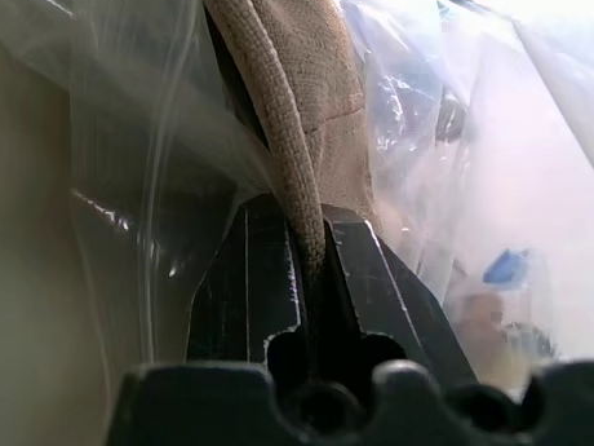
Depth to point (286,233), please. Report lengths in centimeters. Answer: 7.5 cm.
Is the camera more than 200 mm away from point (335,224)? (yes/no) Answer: No.
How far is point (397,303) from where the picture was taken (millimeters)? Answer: 69 mm.
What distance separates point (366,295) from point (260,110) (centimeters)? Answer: 3.4 cm.
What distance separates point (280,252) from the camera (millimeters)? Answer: 71 mm.
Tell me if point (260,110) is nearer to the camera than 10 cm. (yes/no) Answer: Yes.
